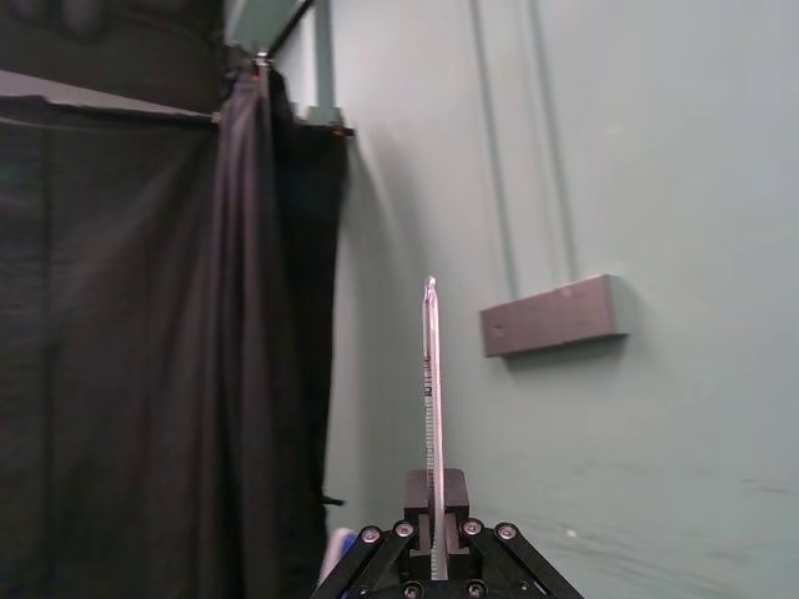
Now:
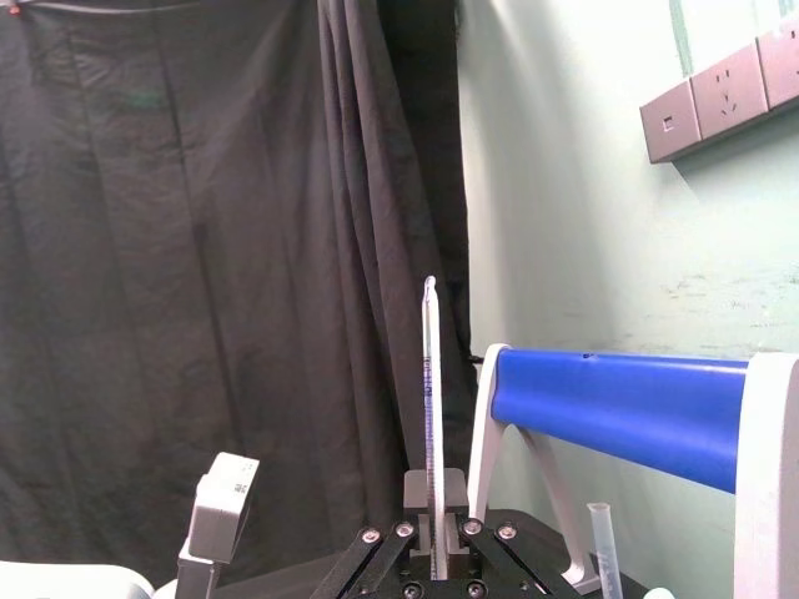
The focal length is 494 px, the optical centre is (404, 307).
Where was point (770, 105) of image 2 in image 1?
[565, 340]
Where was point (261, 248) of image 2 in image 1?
[119, 374]
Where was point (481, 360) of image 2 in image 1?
[335, 501]
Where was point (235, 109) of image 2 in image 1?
[117, 233]
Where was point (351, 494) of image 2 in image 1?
out of view
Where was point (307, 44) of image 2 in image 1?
[203, 185]
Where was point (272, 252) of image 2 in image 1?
[131, 379]
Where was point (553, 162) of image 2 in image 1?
[412, 330]
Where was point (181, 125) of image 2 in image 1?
[54, 240]
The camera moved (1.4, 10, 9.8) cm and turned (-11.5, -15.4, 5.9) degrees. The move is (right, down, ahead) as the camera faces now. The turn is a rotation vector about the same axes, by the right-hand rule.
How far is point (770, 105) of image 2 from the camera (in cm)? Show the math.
In image 1: (565, 340)
Lens distortion: small
Corrected for the turn = (565, 340) rotated by (11.5, 15.4, -5.9) degrees = (731, 211)
Disparity in y = 211 − 105 = 106 px
Pixels from centre = 211 − 307 = -96 px
Depth = (focal length × move down − pixels from centre × move ahead) / disparity = (494 × 10 − (-96) × 9.8) / 106 = (4940 − (-940.8)) / 106 = 5880.8 / 106 = 55.5 cm
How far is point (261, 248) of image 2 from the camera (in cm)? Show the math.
In image 1: (119, 374)
Lens distortion: small
Corrected for the turn = (119, 374) rotated by (11.5, 15.4, -5.9) degrees = (280, 292)
Disparity in y = 292 − 248 = 44 px
Pixels from centre = 292 − 307 = -15 px
Depth = (focal length × move down − pixels from centre × move ahead) / disparity = (494 × 10 − (-15) × 9.8) / 44 = (4940 − (-147)) / 44 = 5087 / 44 = 115.6 cm
